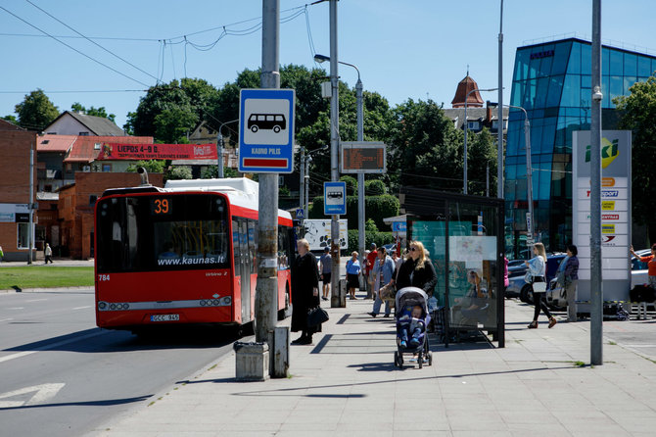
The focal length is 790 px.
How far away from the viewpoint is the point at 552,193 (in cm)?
5672

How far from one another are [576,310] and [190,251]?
9.68 metres

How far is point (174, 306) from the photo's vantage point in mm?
14500

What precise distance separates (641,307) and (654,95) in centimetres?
3220

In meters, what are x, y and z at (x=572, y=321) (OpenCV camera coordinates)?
(5.84, 2.47, 18.92)

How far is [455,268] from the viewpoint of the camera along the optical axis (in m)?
14.1

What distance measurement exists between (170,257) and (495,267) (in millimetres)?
5916

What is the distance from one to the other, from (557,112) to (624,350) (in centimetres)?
4550

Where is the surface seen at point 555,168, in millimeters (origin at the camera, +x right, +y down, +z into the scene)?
(16289, -3608, 56625)

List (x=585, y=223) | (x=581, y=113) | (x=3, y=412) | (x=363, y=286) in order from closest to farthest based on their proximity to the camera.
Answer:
(x=3, y=412), (x=585, y=223), (x=363, y=286), (x=581, y=113)

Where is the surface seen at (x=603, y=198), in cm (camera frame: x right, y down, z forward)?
(675, -49, 1938)

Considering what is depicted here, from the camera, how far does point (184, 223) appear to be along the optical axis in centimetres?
1487

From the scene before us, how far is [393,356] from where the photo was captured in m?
12.6

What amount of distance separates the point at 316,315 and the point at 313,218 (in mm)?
58124

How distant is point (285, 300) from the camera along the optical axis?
20625 millimetres

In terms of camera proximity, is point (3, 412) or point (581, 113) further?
point (581, 113)

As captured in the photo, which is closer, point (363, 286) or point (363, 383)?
point (363, 383)

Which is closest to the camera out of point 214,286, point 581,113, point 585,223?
point 214,286

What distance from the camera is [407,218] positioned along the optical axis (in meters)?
23.8

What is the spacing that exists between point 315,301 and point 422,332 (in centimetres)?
347

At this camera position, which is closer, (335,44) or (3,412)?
(3,412)

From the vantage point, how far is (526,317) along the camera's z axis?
20.3 meters

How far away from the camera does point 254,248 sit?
16844mm
